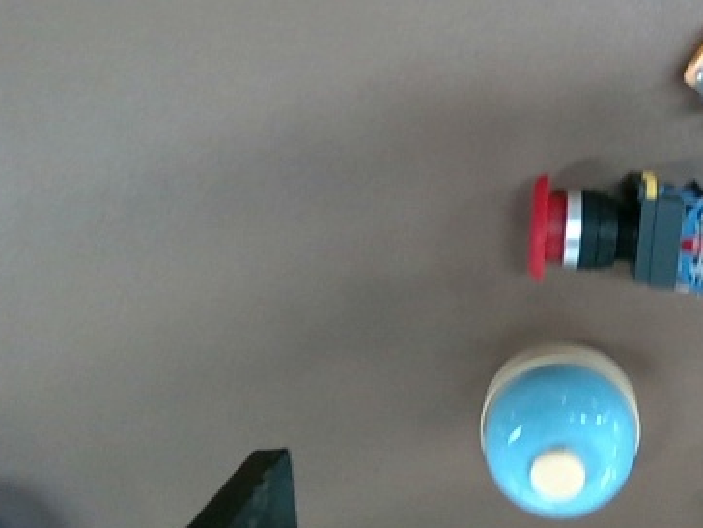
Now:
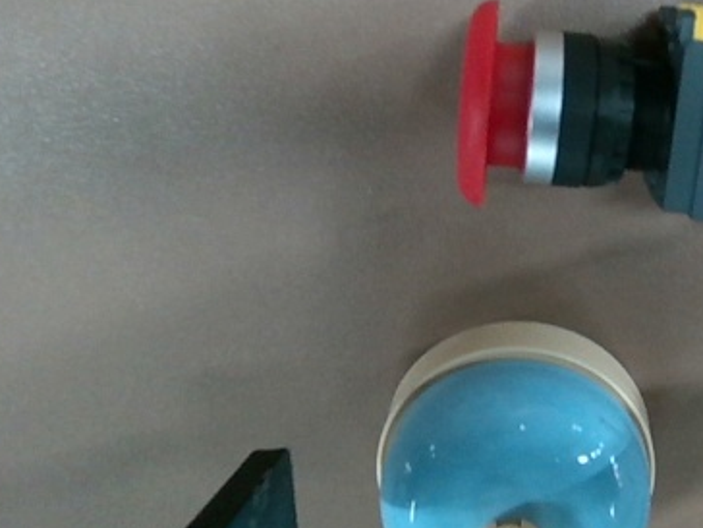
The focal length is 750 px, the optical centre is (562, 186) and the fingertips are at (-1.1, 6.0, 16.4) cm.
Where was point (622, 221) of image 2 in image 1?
[617, 285]
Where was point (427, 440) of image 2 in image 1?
[510, 407]
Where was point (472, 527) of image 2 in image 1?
[536, 451]
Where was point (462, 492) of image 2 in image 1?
[530, 434]
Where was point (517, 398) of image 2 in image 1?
[562, 385]
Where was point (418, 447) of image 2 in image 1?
[505, 411]
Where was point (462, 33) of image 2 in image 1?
[528, 190]
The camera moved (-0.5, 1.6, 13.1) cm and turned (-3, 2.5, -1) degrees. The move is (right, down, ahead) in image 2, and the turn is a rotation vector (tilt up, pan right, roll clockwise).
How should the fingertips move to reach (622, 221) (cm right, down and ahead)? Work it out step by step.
Same point in image 1: (617, 285)
Lens distortion: small
Corrected for the turn = (617, 285) rotated by (3, -2.5, 1) degrees = (583, 246)
Shift in x = 583 - 622 = -39 px
Pixels from centre = 583 - 562 = 21 px
Depth = (focal length · move right - pixels from centre · move ahead) / shift = (750 · (-0.5) - 21 · 13.1) / (-39) = (-375 - 275.1) / (-39) = -650.1 / (-39) = 16.7 cm
Right of the camera = (x - centre x) · depth / focal length = (622 - 562) · 16.7 / 750 = 1.3 cm
Down from the camera = (y - centre y) · depth / focal length = (221 - 186) · 16.7 / 750 = 0.8 cm
Offset = (right, down, depth) - fingertips = (1.3, 0.8, 16.7) - (-1.1, 6.0, 16.4) = (2.4, -5.2, 0.3) cm
If I closed now, would that point be between the fingertips? no
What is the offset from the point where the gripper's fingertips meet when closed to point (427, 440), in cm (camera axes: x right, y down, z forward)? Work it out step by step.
Same point in image 1: (510, 407)
Lens distortion: small
Corrected for the turn = (510, 407) rotated by (3, -2.5, 1) degrees = (474, 365)
Shift in y = 365 - 440 = -75 px
Pixels from centre = 365 - 186 = 179 px
Depth = (focal length · move down - pixels from centre · move ahead) / shift = (750 · 1.6 - 179 · 13.1) / (-75) = (1200 - 2344.9) / (-75) = -1144.9 / (-75) = 15.3 cm
Right of the camera = (x - centre x) · depth / focal length = (427 - 562) · 15.3 / 750 = -2.8 cm
Down from the camera = (y - centre y) · depth / focal length = (440 - 186) · 15.3 / 750 = 5.2 cm
Offset = (right, down, depth) - fingertips = (-2.8, 5.2, 15.3) - (-1.1, 6.0, 16.4) = (-1.7, -0.8, -1.1) cm
If I closed now, would that point be between the fingertips? yes
